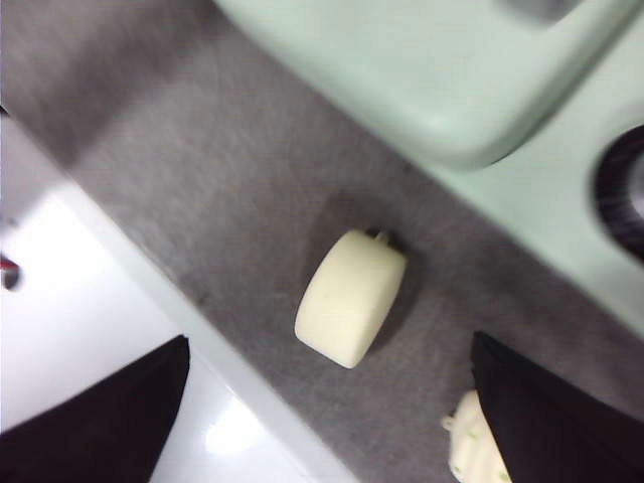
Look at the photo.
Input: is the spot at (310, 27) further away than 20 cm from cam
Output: No.
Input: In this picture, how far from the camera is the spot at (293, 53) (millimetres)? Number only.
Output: 177
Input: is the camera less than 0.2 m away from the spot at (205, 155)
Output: No.
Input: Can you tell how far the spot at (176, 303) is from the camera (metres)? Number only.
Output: 0.284
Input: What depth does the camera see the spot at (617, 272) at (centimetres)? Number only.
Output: 15.9
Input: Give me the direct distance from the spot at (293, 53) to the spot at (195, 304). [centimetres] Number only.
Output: 16.7
